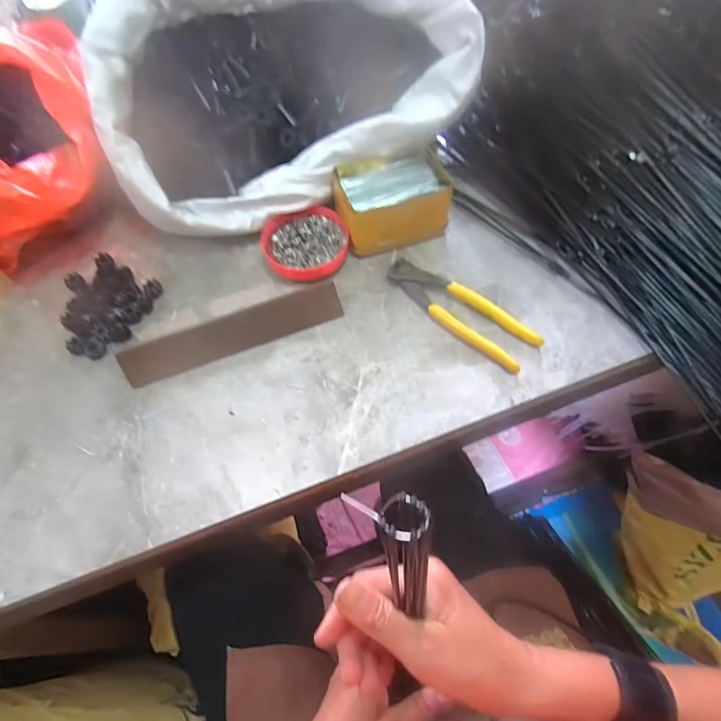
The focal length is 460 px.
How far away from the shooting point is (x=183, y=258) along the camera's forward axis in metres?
0.524

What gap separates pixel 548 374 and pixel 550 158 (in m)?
0.234

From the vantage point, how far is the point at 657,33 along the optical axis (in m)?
0.527

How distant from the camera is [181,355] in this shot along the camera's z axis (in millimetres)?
439

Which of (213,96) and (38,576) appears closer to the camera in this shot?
(38,576)

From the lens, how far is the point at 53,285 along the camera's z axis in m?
0.509

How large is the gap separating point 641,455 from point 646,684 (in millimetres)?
659

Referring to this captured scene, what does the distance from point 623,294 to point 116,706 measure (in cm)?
81.8

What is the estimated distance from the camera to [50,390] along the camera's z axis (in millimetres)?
435

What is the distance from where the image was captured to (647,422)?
30.92 inches

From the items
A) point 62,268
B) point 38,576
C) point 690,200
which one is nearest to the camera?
point 38,576

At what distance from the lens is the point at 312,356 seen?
44.8 centimetres

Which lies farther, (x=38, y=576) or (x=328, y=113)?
(x=328, y=113)

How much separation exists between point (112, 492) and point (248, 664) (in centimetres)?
23.2

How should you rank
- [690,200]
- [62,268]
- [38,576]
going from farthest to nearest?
[62,268] → [690,200] → [38,576]

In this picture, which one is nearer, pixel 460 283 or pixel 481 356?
pixel 481 356

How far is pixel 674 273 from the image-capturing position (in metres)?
0.452

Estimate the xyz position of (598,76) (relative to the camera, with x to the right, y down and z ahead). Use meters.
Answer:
(0.241, -0.284, 0.512)

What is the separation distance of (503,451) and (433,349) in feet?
2.786

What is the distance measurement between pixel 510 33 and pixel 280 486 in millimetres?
556

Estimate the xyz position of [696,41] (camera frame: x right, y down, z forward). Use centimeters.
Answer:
(34.6, -32.3, 52.6)

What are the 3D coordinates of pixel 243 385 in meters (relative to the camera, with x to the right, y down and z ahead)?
(-0.111, 0.026, 0.430)

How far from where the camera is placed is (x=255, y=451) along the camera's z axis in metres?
0.397
